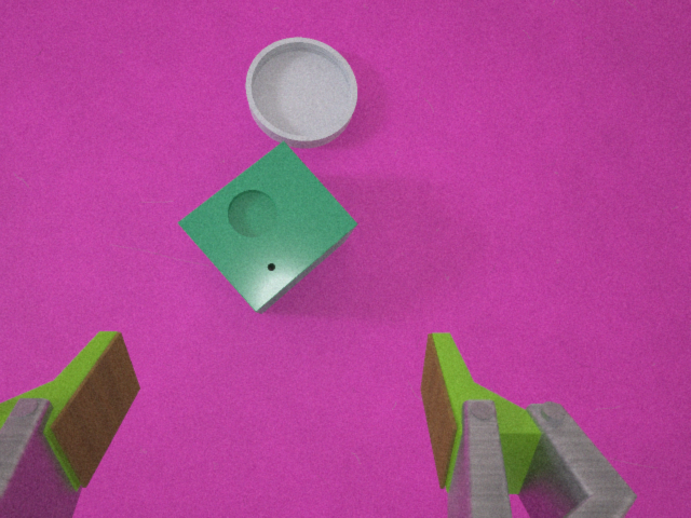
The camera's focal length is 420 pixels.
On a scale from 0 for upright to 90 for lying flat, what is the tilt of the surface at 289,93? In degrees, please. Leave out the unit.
90
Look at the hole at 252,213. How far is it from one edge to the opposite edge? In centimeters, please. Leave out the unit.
3
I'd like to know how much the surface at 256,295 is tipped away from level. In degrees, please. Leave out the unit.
0
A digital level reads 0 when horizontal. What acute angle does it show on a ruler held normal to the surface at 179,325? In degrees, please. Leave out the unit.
90
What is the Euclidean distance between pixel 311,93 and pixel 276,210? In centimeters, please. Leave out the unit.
12
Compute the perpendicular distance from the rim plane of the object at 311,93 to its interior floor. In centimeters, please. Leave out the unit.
1
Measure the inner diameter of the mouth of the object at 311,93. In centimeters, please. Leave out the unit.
7
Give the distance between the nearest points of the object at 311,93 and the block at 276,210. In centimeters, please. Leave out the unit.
2
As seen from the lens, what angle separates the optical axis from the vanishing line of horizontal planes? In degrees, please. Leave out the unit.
78
